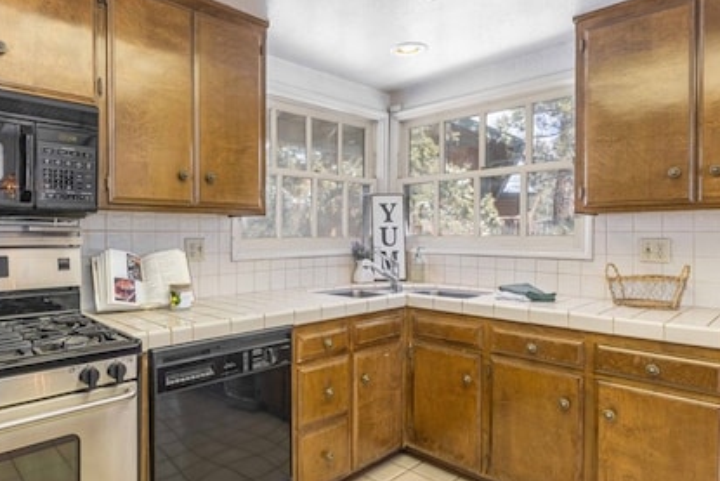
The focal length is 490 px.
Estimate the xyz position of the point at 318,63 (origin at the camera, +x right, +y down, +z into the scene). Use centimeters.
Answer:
(-26, -105, 288)

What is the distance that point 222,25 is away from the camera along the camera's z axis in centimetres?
211

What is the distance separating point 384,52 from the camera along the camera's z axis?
8.95 ft

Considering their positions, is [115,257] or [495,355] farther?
[495,355]

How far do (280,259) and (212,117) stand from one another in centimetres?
101

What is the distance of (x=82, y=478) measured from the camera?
1330 mm

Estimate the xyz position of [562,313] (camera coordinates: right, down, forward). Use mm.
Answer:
(833, 306, 2138)

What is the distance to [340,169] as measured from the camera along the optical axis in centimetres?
331

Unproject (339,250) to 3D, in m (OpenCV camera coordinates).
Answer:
(-0.15, 0.07, 3.23)

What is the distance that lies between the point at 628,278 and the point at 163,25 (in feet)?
7.83

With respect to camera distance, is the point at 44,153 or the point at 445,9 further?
the point at 445,9

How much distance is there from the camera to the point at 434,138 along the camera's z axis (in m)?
3.43

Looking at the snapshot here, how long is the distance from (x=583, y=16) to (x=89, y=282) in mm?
2495

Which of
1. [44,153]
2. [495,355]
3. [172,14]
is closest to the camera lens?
[44,153]

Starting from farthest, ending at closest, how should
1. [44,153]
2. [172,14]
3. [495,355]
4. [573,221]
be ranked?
[573,221]
[495,355]
[172,14]
[44,153]

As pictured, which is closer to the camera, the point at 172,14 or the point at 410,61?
the point at 172,14

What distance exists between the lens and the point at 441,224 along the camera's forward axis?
132 inches

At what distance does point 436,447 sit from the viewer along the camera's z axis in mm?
2538

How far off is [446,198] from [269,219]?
48.1 inches

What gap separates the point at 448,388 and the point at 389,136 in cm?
184

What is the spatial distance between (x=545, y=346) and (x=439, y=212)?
1.38m

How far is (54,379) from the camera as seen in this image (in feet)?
4.11

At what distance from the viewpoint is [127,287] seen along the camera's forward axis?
1.97 meters
